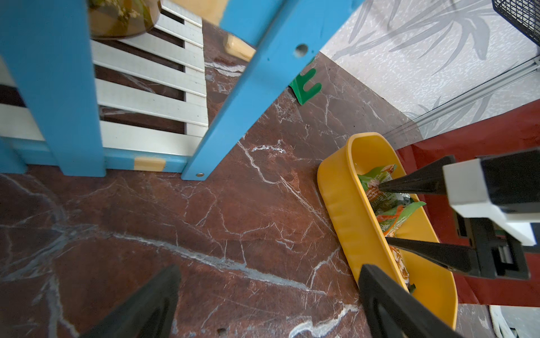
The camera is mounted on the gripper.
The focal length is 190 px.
Query: What lateral offset do the fingertips have to make up to be aligned with the yellow tray @ (368, 151)? Roughly is fine.
Result: right: 170 millimeters
Query: How far ahead along the tool axis is the yellow tray @ (368, 151) from the TCP? Roughly is fine.
Result: ~237 millimeters
